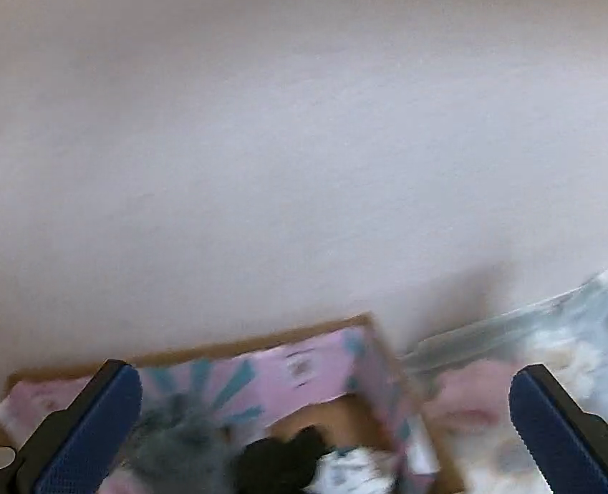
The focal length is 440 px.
### What's the depth of the surface at (603, 297) in this frame in m? Round it. Leave out the unit.
0.42

### The surface at (85, 46) from the surface at (469, 126), distance in m? Round it. Leave out the unit.
0.26

### What's the camera depth reading for the surface at (85, 46) in m? Round it. Leave out the unit.
0.21

### how far the surface at (369, 182) from the surface at (482, 124)
Measure in m. Round it. Leave out the unit.
0.10

### Tell me how far into the scene the surface at (18, 331) sits, measured from the camera. Measure in m. Round it. Leave out the unit.
0.29

### Estimate the distance that separates the surface at (18, 331) and the surface at (581, 117). Measure in m. Round it. Leave out the unit.
0.50

### Quick one: depth of the surface at (482, 124) in m? Round it. Leave out the unit.
0.30

